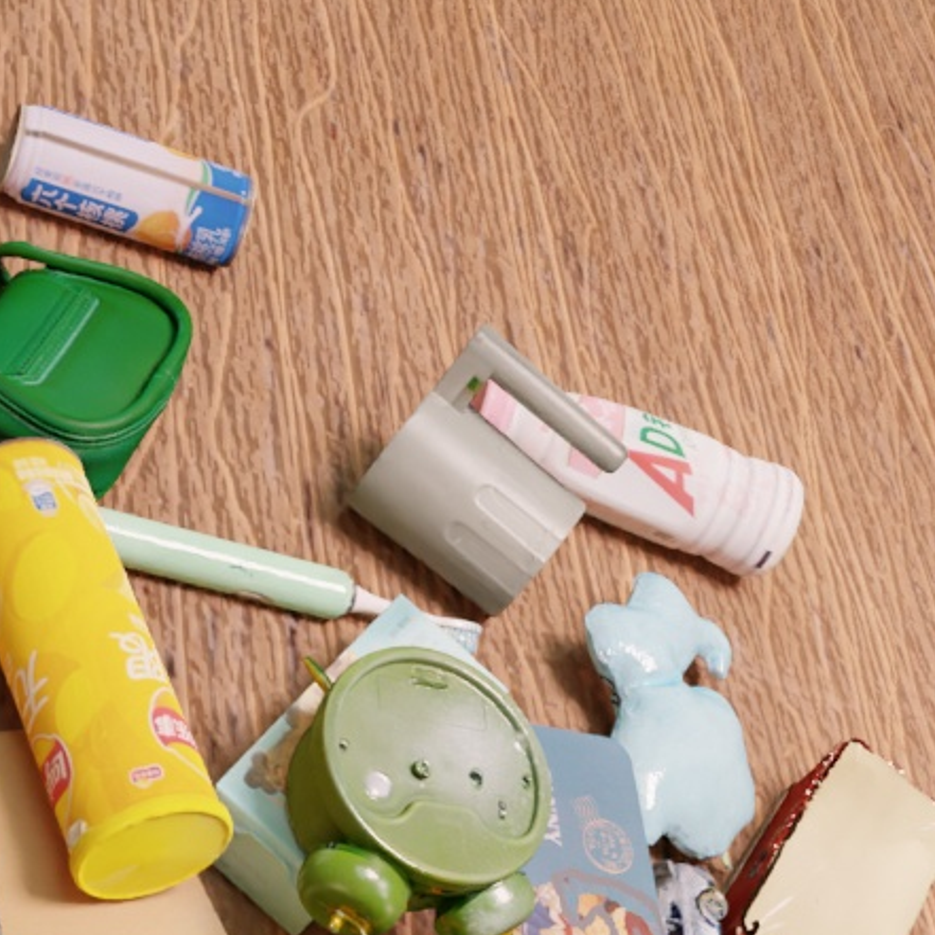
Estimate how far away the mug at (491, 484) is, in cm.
102.5
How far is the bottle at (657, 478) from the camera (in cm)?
111.9
